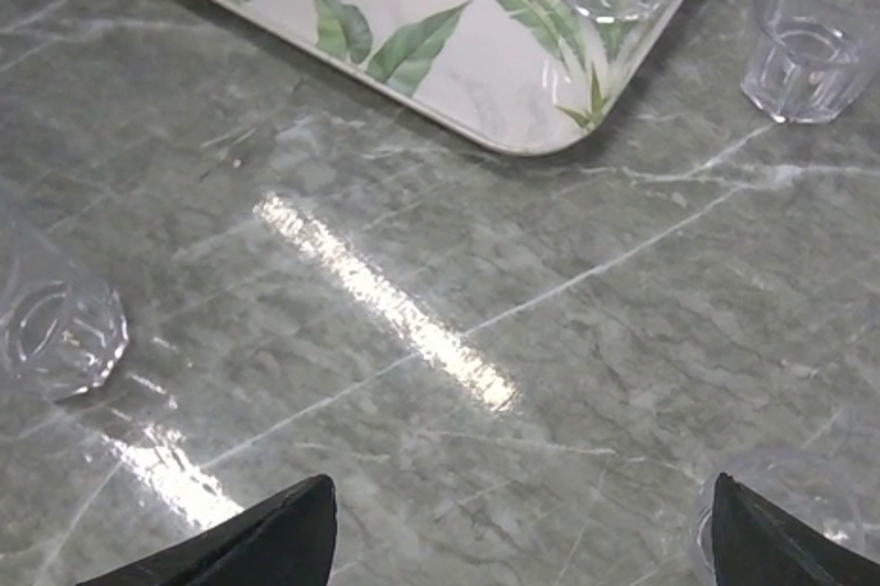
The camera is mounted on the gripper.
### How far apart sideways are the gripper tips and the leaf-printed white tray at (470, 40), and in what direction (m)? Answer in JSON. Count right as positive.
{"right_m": -0.04}

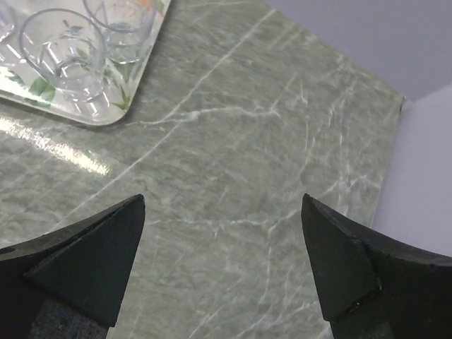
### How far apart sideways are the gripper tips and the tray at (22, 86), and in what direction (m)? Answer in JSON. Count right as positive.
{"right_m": -0.27}

